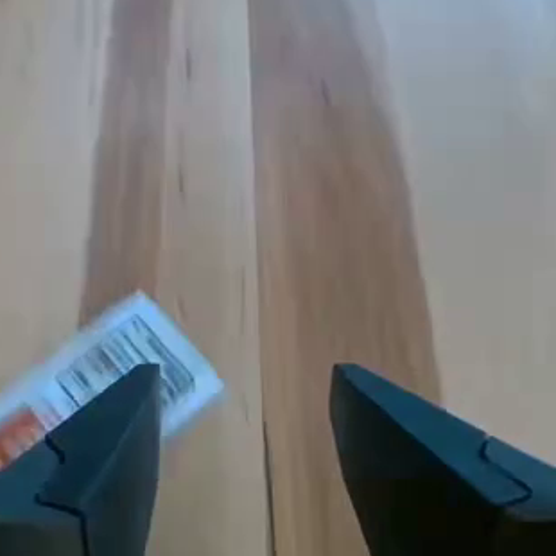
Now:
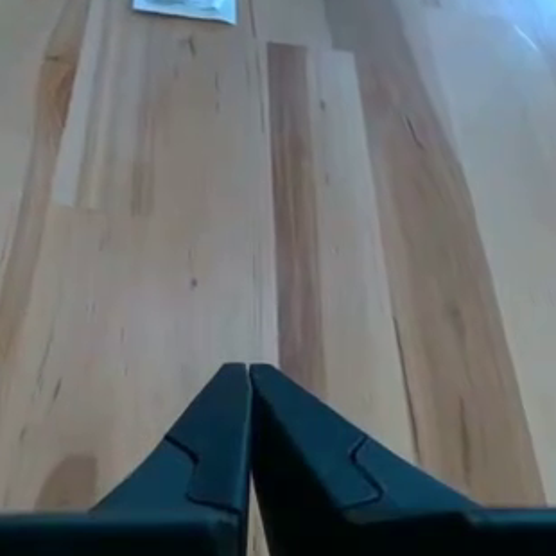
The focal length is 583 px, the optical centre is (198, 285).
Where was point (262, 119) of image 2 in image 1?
[93, 91]
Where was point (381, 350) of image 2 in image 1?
[236, 477]
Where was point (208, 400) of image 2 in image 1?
on the gripper
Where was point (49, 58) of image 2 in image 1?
out of view
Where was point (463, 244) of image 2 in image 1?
[390, 279]
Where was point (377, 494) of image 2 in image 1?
on the gripper
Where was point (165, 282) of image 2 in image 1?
out of view
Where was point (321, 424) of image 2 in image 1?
on the gripper
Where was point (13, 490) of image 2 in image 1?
out of view
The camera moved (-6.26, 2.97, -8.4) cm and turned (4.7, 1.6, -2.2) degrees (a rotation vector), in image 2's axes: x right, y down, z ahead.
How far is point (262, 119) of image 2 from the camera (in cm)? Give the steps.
Match in image 1: (93, 91)
Lens distortion: small
Without the rotation = (93, 91) rotated by (-4.7, -1.6, 2.2) degrees = (85, 138)
Parallax in x = 85 - 262 = -177 px
Pixels from centre = 85 - 198 = -113 px
Depth = (focal length * move right - pixels from centre * move ahead) / parallax = (583 * (-6.26) - (-113) * (-8.4)) / (-177) = (-3649.58 - 949.2) / (-177) = -4598.78 / (-177) = 26.0 cm
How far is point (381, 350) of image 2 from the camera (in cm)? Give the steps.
Match in image 1: (236, 477)
Lens distortion: small
Without the rotation = (236, 477) rotated by (-4.7, -1.6, 2.2) degrees = (212, 532)
Parallax in y = 532 - 350 = 182 px
Pixels from centre = 532 - 285 = 247 px
Depth = (focal length * move down - pixels from centre * move ahead) / parallax = (583 * 2.97 - 247 * (-8.4)) / 182 = (1731.51 - (-2074.8)) / 182 = 3806.31 / 182 = 20.9 cm
